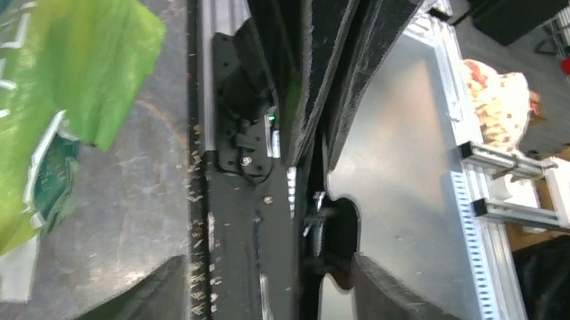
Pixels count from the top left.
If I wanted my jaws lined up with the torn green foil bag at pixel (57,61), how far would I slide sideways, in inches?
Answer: 5.1in left, more or less.
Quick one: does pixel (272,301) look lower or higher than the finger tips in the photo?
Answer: In the photo, pixel (272,301) appears lower than the finger tips.
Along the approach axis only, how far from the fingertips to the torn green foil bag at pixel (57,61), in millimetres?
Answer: 153mm more.
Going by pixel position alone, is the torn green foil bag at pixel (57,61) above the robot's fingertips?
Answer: Yes.
